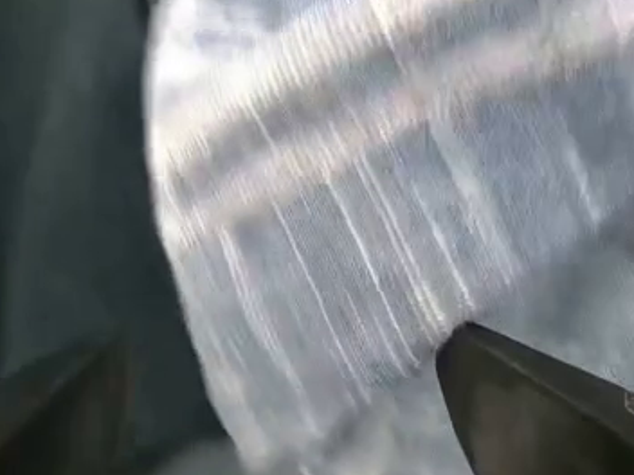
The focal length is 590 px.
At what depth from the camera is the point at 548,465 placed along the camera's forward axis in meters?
0.079

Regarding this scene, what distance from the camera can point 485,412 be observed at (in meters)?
0.093

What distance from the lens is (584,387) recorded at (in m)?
0.081

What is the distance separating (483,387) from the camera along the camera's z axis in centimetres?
9.3

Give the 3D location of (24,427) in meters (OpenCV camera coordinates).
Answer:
(-0.033, 0.021, 0.061)

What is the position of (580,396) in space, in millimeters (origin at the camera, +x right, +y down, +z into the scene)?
(32, 20, 78)

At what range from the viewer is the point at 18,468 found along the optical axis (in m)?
0.059

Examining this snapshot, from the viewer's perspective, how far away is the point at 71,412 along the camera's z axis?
0.241 ft

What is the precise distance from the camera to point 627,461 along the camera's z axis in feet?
0.219

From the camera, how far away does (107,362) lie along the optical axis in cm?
8.8
